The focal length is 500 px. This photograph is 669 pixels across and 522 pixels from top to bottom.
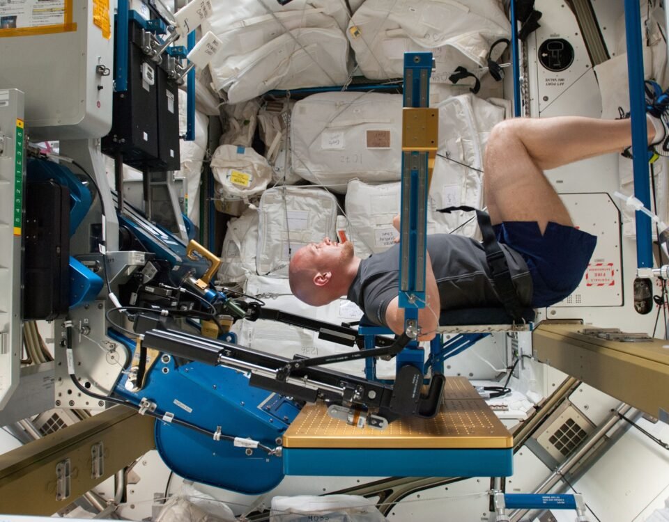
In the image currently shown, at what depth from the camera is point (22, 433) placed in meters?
3.65

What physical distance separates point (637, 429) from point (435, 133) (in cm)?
281

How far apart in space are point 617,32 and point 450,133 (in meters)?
1.34

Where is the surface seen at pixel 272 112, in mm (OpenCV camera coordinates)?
(-594, -1418, 4762)

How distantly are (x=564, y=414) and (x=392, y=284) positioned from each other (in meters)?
2.30

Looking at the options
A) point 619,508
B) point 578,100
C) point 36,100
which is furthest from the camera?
point 578,100

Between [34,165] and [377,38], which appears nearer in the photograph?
[34,165]

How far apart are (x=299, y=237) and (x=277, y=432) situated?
7.11 ft

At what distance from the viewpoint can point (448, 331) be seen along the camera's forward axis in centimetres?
209

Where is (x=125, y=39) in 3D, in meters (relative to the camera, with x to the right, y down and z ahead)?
(-1.04, -1.10, 2.48)

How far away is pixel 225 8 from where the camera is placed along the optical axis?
4020 millimetres

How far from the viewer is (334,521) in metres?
3.01

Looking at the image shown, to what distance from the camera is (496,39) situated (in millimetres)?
4086

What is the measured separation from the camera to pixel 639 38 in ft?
7.52

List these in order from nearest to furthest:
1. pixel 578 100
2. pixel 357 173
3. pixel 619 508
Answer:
pixel 619 508, pixel 578 100, pixel 357 173

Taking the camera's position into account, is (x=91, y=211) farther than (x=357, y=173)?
No

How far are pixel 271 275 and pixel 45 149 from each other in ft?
7.32

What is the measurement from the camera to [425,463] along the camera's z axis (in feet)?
5.90

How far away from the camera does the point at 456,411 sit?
88.4 inches

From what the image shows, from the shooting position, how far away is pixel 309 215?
4355 mm

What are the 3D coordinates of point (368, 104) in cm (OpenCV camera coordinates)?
(30, -138, 439)

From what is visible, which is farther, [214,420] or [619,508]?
[619,508]

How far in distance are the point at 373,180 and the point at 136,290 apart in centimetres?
256
